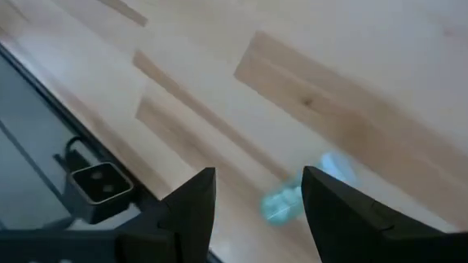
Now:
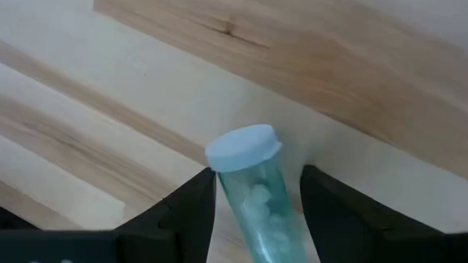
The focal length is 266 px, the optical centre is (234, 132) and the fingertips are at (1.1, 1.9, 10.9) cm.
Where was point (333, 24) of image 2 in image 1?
[369, 111]
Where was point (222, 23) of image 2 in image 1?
[305, 98]
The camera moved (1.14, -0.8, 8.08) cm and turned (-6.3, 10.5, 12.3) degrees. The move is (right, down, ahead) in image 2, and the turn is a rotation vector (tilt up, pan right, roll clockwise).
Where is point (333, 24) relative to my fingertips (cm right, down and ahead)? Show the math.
In image 1: (369, 111)
Lens distortion: small
With the camera's turn undone = (369, 111) rotated by (6.3, -10.5, -12.3) degrees = (305, 62)
Disparity in y = 62 - 24 = 38 px
Pixels from centre = 62 - 132 = -70 px
Depth = (focal length · move down - pixels from centre · move ahead) / disparity = (266 · (-0.8) - (-70) · 8.08) / 38 = (-212.8 - (-565.6)) / 38 = 352.8 / 38 = 9.3 cm
Right of the camera = (x - centre x) · depth / focal length = (333 - 234) · 9.3 / 266 = 3.5 cm
Down from the camera = (y - centre y) · depth / focal length = (24 - 132) · 9.3 / 266 = -3.8 cm
Offset = (right, down, depth) - fingertips = (3.5, -3.8, 9.3) - (1.1, 1.9, 10.9) = (2.4, -5.7, -1.6) cm
Between the fingers? no
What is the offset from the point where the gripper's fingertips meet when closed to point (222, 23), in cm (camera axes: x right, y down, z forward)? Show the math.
In image 1: (305, 98)
Lens distortion: small
With the camera's turn undone = (305, 98) rotated by (6.3, -10.5, -12.3) degrees = (244, 60)
Disparity in y = 60 - 23 = 37 px
Pixels from centre = 60 - 132 = -72 px
Depth = (focal length · move down - pixels from centre · move ahead) / disparity = (266 · (-0.8) - (-72) · 8.08) / 37 = (-212.8 - (-581.76)) / 37 = 368.96 / 37 = 10.0 cm
Right of the camera = (x - centre x) · depth / focal length = (222 - 234) · 10.0 / 266 = -0.5 cm
Down from the camera = (y - centre y) · depth / focal length = (23 - 132) · 10.0 / 266 = -4.1 cm
Offset = (right, down, depth) - fingertips = (-0.5, -4.1, 10.0) - (1.1, 1.9, 10.9) = (-1.6, -6.0, -0.9) cm
Between the fingers? no
